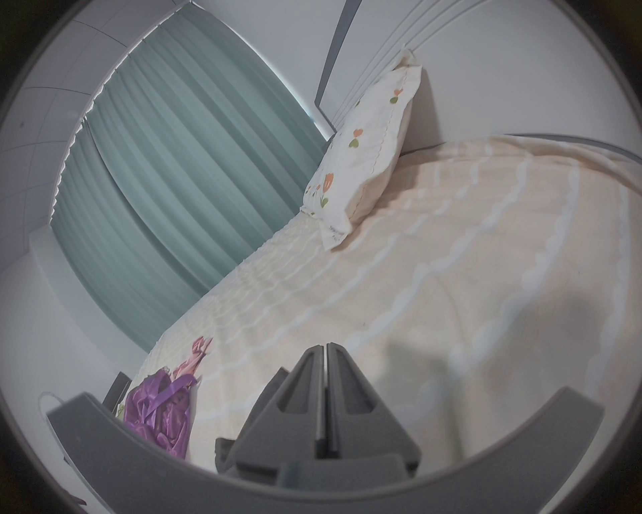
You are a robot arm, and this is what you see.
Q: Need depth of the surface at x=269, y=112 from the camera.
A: 104.1 cm.
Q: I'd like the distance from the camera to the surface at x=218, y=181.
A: 114.9 cm.
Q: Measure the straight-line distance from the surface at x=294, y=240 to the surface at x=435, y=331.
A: 48.7 cm.
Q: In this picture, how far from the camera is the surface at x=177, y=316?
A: 147.2 cm.
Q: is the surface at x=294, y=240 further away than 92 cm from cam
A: No.
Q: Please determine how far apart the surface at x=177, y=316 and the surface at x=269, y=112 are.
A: 209.7 cm.
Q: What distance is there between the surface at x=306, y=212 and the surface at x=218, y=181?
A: 89.7 cm.
